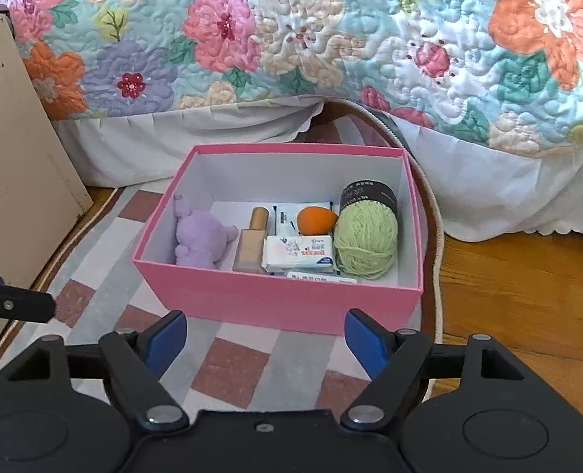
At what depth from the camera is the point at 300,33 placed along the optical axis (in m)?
0.356

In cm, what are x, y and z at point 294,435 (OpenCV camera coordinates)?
(0.1, 3.6, 5.3)

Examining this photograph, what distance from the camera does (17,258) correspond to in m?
0.399

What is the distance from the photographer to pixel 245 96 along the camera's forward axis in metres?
0.497

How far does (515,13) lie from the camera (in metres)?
0.221

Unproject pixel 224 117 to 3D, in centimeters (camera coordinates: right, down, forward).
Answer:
(-10.7, -19.4, 52.3)

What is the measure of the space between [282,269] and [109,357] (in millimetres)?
326

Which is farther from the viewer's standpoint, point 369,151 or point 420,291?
point 369,151

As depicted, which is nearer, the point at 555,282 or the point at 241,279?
the point at 241,279

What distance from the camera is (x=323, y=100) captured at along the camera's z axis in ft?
1.587

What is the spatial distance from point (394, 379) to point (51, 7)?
61.2 centimetres

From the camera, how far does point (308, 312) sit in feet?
1.082

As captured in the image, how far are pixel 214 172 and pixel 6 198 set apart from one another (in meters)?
0.324

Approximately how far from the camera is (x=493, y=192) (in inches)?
14.40

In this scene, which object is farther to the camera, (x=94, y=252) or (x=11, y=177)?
(x=94, y=252)

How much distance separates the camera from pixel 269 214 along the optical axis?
486 millimetres

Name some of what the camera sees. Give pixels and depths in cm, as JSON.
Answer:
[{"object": "orange sponge", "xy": [315, 220], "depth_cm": 41.9}, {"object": "quilt", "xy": [315, 15], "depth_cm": 32.2}, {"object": "lilac plush", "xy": [202, 239], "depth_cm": 39.7}, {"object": "pink box", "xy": [283, 298], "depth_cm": 31.7}]

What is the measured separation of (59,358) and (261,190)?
1.429ft
